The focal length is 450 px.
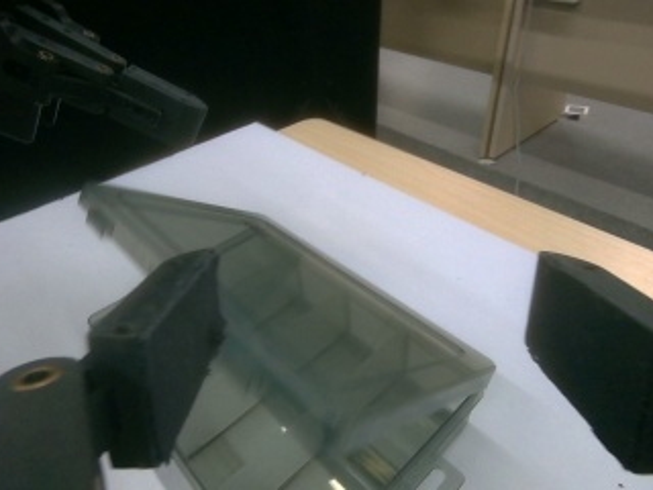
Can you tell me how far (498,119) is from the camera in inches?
67.28

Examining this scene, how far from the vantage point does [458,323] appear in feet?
0.993

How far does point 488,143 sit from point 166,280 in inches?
74.14

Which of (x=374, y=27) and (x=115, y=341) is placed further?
(x=374, y=27)

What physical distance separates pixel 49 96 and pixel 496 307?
287 millimetres

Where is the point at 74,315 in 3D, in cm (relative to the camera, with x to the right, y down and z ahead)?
(-18.7, 5.2, 33.1)

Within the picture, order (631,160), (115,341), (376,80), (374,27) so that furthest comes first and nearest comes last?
(631,160), (376,80), (374,27), (115,341)

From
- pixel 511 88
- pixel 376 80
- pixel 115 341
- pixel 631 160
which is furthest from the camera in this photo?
pixel 631 160

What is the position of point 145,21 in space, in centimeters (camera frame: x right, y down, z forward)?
(-34.2, -42.4, 84.2)

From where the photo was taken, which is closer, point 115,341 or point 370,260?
point 115,341

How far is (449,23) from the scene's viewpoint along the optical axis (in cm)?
163.6

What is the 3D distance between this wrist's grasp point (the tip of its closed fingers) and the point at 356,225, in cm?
28.6

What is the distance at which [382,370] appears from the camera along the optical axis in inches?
9.20

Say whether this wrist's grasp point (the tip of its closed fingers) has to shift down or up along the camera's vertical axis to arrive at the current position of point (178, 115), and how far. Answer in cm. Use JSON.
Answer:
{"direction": "up", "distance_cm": 6.9}

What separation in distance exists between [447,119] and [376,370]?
2.090 meters

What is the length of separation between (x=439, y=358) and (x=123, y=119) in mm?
197

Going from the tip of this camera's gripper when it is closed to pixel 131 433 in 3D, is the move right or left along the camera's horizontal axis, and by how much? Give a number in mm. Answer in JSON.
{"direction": "left", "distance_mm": 41}

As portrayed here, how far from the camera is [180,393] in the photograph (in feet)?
0.255

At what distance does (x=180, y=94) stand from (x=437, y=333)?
181 millimetres

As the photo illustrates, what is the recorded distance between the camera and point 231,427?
0.831ft

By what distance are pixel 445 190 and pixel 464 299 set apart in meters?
0.181

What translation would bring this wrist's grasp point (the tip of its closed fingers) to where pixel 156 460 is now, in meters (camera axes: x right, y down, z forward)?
(-0.038, 0.027, -0.042)

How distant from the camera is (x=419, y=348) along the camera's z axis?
24.1 cm

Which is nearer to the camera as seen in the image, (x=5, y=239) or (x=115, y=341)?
(x=115, y=341)

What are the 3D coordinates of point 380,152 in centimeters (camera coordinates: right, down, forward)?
(6.7, -11.5, 54.7)

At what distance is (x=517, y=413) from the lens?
0.250 m

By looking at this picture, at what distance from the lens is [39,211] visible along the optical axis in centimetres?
44.0
